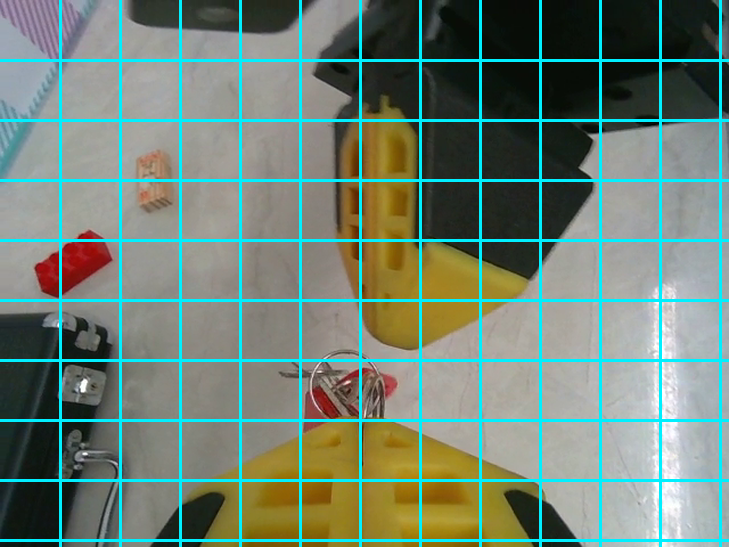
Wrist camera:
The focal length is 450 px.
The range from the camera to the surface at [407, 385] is 12.9 inches.
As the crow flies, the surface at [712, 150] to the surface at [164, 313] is 18.4 inches.
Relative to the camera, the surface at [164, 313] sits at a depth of 15.5 inches.
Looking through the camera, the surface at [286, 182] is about 16.5 inches away.
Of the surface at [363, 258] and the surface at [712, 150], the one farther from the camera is the surface at [712, 150].
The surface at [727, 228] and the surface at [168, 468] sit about 17.8 inches from each other.
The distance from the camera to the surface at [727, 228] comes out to 12.6 inches.
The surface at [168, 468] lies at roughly 13.4 inches from the camera.
